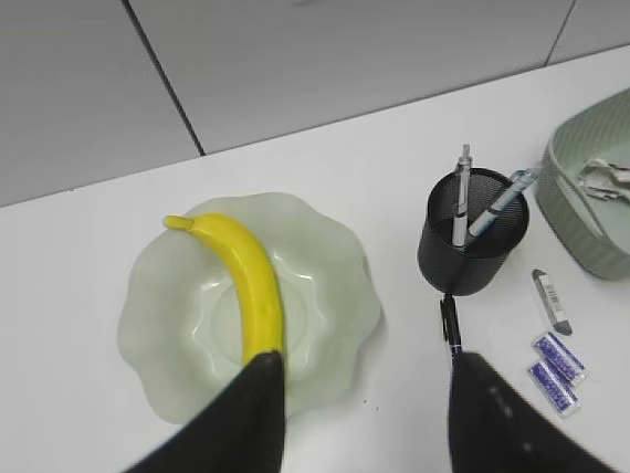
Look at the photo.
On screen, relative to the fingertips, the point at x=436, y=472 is lower.
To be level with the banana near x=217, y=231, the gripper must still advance 35.9 cm.
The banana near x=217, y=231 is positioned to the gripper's left.
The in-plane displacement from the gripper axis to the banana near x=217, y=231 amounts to 12.8 cm to the left and 8.8 cm down.
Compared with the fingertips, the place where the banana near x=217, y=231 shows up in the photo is higher.
